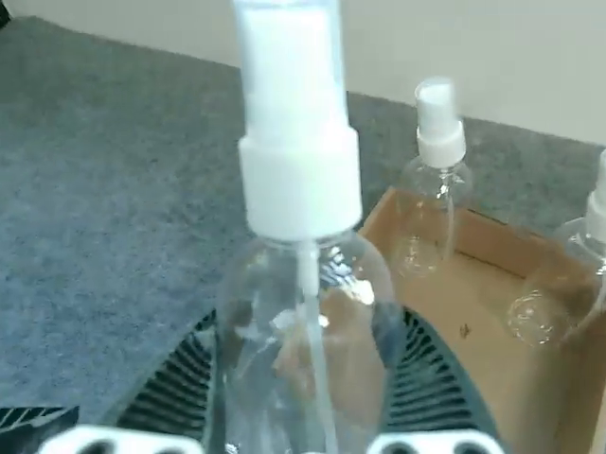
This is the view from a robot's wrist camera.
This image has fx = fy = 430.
range to the box seen at [473, 284] ... 29 cm
range to the spot at [340, 338] ... 9 cm
range to the spot at [15, 208] ... 37 cm
range to the spot at [107, 148] ... 40 cm
